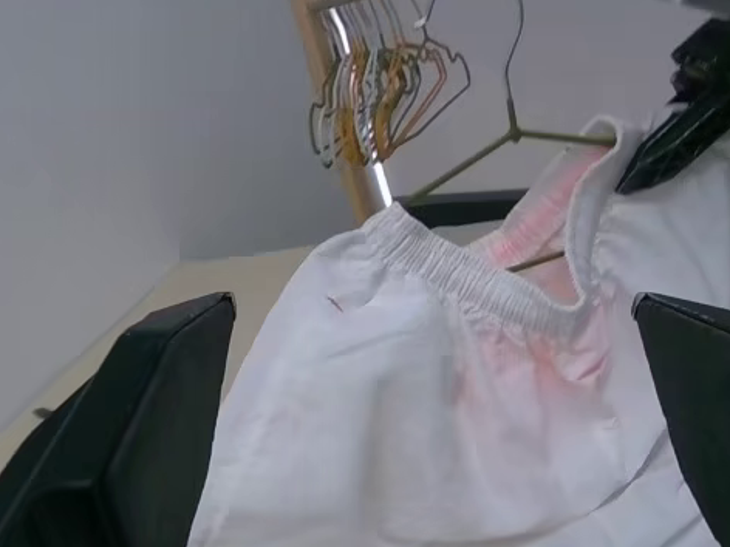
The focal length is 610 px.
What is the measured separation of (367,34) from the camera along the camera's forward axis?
75.7 centimetres

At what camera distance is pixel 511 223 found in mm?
356

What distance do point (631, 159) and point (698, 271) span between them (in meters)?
0.070

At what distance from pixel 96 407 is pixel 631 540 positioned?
30.6 centimetres

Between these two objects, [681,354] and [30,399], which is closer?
[681,354]

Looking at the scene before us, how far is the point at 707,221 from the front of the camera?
1.070 feet

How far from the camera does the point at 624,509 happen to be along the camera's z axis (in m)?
0.308

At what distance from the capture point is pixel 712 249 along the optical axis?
1.062ft

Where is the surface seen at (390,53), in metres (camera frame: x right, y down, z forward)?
(0.032, -0.276, 0.762)

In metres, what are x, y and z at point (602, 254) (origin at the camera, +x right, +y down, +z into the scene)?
(0.128, -0.010, 0.324)

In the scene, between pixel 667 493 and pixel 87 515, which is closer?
pixel 87 515

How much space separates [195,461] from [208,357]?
0.050ft

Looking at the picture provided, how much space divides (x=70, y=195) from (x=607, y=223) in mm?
609

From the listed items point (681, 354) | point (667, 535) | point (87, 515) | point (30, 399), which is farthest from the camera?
point (30, 399)

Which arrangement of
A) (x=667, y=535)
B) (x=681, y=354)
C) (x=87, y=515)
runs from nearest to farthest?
1. (x=87, y=515)
2. (x=681, y=354)
3. (x=667, y=535)

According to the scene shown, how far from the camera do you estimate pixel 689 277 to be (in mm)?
319

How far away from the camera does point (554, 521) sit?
30.9 centimetres

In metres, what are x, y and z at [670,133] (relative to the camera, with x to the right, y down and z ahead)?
(0.161, -0.074, 0.317)

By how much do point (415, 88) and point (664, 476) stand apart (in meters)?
0.608

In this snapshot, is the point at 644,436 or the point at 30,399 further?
the point at 30,399

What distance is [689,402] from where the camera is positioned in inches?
3.50

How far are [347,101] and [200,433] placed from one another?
0.670 meters

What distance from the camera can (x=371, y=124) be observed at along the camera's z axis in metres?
0.694
